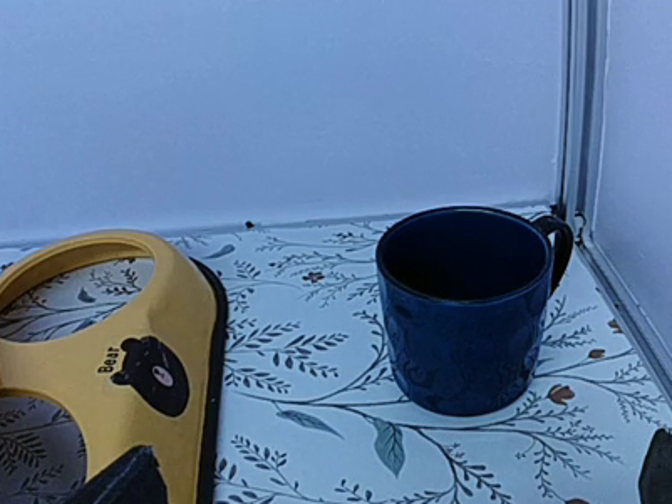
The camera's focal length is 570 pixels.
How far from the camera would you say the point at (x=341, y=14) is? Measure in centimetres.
43.1 cm

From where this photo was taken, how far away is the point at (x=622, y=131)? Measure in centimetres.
40.1 cm

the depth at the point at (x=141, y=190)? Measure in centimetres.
51.7 cm

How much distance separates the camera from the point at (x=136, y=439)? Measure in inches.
9.9 in

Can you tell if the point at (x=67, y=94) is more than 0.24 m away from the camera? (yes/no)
yes

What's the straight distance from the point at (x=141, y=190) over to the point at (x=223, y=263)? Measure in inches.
5.2 in

